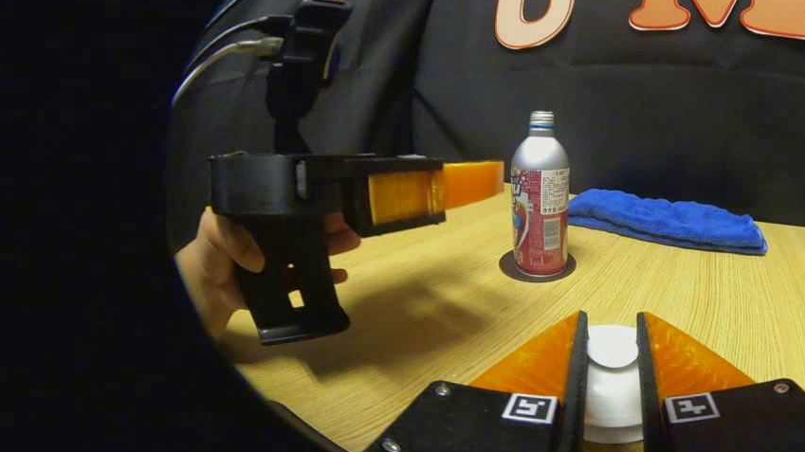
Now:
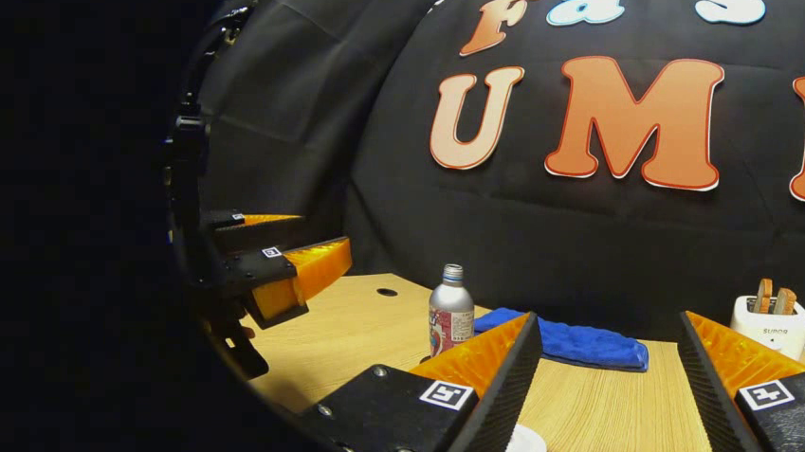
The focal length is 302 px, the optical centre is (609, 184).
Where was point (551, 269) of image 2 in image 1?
[648, 139]
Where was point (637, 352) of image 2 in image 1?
[755, 229]
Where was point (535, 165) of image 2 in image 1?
[617, 26]
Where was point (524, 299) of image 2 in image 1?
[618, 179]
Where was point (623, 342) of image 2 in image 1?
[735, 218]
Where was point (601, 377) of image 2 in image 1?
[716, 262]
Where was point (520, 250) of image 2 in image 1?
[611, 121]
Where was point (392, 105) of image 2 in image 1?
[445, 14]
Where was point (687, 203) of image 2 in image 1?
[795, 54]
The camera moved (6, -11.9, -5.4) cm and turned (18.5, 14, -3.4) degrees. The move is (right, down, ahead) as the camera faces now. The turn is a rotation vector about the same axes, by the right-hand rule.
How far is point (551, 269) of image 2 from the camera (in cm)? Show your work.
In image 1: (648, 139)
Lens distortion: too large to triangulate
Estimated depth ≈ 60.8 cm
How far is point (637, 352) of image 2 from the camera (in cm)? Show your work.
In image 1: (755, 229)
Lens distortion: too large to triangulate
Estimated depth ≈ 46.4 cm
